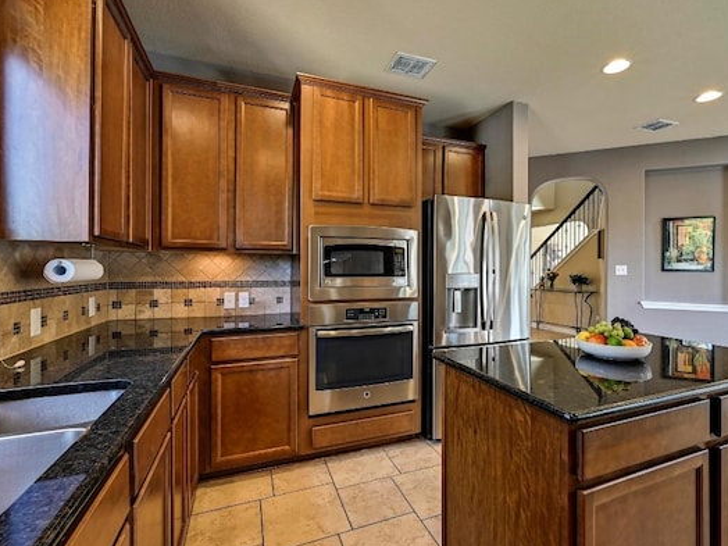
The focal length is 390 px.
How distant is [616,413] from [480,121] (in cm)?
330

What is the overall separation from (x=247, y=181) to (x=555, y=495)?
250 centimetres

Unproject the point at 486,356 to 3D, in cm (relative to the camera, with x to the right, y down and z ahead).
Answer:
(52, 35, 159)

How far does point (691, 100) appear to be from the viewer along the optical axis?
3.23 m

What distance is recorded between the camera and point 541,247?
806cm

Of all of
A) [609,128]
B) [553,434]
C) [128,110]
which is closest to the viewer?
[553,434]

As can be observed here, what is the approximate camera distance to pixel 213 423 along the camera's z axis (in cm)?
239

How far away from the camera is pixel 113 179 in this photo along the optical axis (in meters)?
1.86

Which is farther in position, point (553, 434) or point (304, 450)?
point (304, 450)

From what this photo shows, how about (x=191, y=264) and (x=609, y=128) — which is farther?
(x=609, y=128)

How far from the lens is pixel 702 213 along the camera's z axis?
4473mm

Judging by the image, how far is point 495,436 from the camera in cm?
129

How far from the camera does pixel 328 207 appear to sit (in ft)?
8.70

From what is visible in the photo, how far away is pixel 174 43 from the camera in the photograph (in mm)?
2708

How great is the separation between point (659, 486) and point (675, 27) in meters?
2.60

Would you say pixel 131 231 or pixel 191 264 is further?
pixel 191 264

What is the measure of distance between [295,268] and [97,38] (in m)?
1.65

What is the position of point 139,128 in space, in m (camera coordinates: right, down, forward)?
(-1.26, -0.82, 2.28)

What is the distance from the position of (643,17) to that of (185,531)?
12.1 ft

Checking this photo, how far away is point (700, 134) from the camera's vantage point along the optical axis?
161 inches

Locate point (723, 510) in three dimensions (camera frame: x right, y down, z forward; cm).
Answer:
(122, 81, 124)

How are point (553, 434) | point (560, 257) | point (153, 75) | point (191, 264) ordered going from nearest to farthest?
point (553, 434)
point (153, 75)
point (191, 264)
point (560, 257)

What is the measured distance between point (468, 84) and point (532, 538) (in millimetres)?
2986
